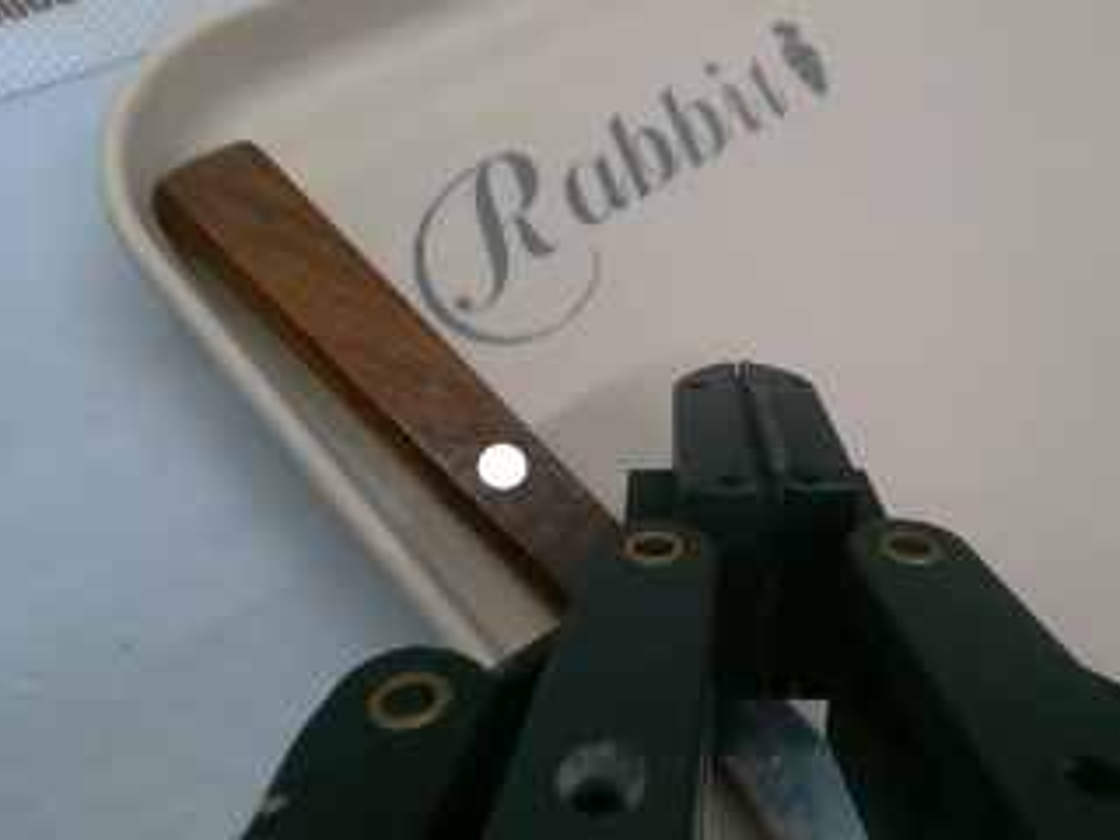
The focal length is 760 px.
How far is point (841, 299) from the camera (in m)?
0.135
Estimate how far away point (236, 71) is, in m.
0.117
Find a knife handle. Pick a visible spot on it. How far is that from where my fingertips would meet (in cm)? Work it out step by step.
Where the fingertips would meet: at (725, 433), depth: about 11.2 cm
Knife handle: at (351, 351), depth: about 9.8 cm
Ahead = object depth - fingertip depth = 9.8 - 11.2 = -1.4 cm
Right of the fingertips: about -4.9 cm
Down from the fingertips: about -1.1 cm
Total distance = sqrt(ahead^2 + right^2 + down^2) = sqrt((-1.4)^2 + (-4.9)^2 + (-1.1)^2) = 5.2 cm
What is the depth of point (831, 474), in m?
0.079
